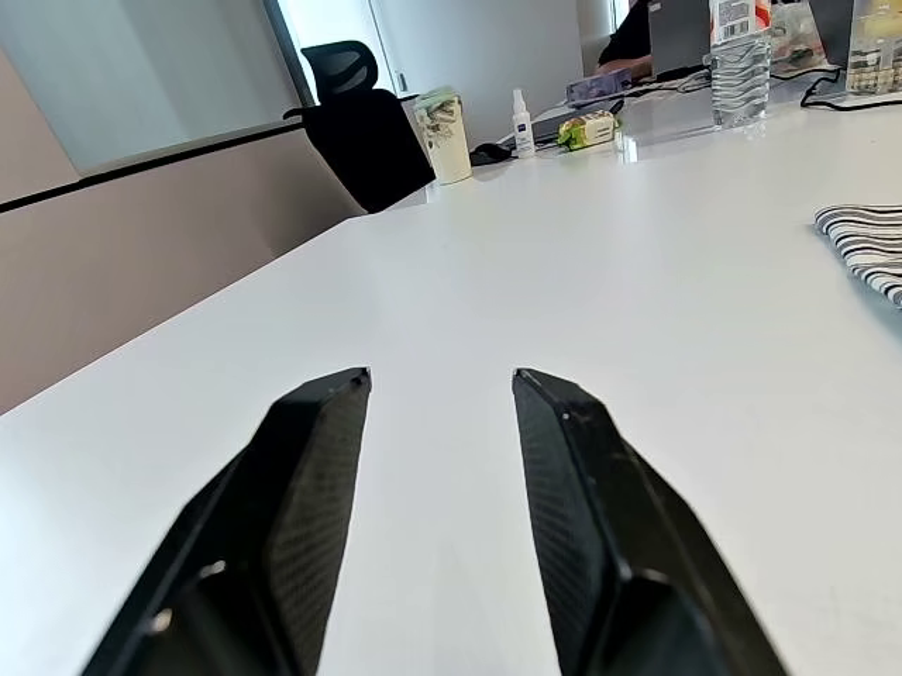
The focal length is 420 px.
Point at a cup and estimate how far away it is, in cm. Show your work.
Position in the image: (446, 133)
Endpoints: (423, 141), (464, 131)
Apparent size = √((464 - 423)² + (141 - 131)²) = 42 px
Physical size ≈ 7.9 cm
Depth = focal length × physical size / apparent size = 420 × 7.9 / 42 = 79.0 cm
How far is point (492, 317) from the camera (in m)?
0.31
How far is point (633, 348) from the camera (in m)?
0.23
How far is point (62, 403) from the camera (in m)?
0.43
